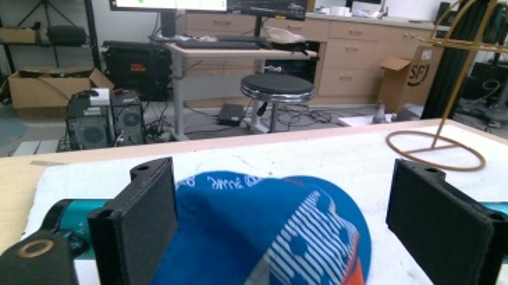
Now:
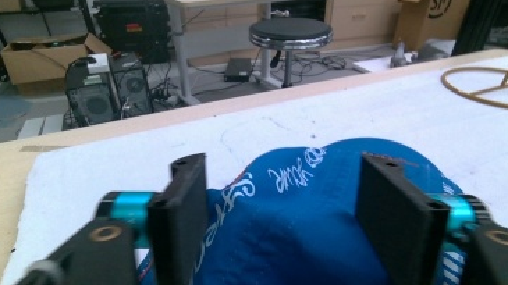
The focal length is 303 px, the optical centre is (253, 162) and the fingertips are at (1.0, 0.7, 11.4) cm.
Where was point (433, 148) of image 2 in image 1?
[361, 189]
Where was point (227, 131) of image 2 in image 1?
[202, 163]
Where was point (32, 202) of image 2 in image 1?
[40, 202]
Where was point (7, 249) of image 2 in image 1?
[15, 235]
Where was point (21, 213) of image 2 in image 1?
[31, 209]
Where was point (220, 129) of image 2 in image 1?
[197, 162]
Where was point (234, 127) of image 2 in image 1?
[208, 160]
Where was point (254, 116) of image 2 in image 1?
[226, 153]
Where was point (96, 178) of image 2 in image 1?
[93, 189]
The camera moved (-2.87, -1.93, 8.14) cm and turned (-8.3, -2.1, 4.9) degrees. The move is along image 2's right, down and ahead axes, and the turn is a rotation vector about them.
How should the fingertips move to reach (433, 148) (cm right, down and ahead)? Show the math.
Same point in image 1: (361, 189)
Lens distortion: small
Corrected for the turn = (361, 189) rotated by (8.3, 2.1, -4.9) degrees = (374, 135)
Shift in x = 374 − 433 = -59 px
Pixels from centre = 374 − 253 = 121 px
Depth = (focal length × move right − pixels from centre × move ahead) / shift = (303 × (-2.87) − 121 × 8.14) / (-59) = (-869.61 − 984.94) / (-59) = -1854.55 / (-59) = 31.4 cm
Right of the camera ≈ 18.8 cm
Down from the camera ≈ -1.5 cm
Offset = (right, down, depth) − fingertips = (18.8, -1.5, 31.4) − (1.0, 0.7, 11.4) = (17.8, -2.2, 20.0) cm
Is that point where the fingertips would close? no
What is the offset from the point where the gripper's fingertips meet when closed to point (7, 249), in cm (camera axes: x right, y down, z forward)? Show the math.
Same point in image 1: (15, 235)
Lens distortion: small
Corrected for the turn = (15, 235) rotated by (8.3, 2.1, -4.9) degrees = (43, 207)
Shift in y = 207 − 249 = -42 px
Pixels from centre = 207 − 162 = 45 px
Depth = (focal length × move down − pixels from centre × move ahead) / shift = (303 × (-1.93) − 45 × 8.14) / (-42) = (-584.79 − 366.3) / (-42) = -951.09 / (-42) = 22.6 cm
Right of the camera ≈ -18.5 cm
Down from the camera ≈ 6.6 cm
Offset = (right, down, depth) − fingertips = (-18.5, 6.6, 22.6) − (1.0, 0.7, 11.4) = (-19.5, 5.9, 11.2) cm
Is that point where the fingertips would close? no
